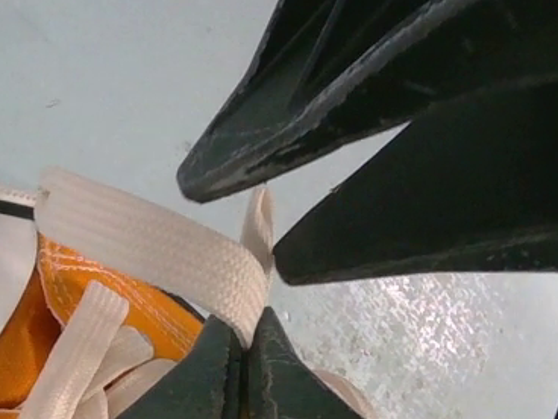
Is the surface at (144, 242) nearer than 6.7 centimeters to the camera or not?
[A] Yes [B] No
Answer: B
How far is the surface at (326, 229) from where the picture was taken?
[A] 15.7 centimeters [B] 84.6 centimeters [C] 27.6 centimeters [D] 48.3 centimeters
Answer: A
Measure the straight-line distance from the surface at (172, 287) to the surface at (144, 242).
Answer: 0.9 centimeters.
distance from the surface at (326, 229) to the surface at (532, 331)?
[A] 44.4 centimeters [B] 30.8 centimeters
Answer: B
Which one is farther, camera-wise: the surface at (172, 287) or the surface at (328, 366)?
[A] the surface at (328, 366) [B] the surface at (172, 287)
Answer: A
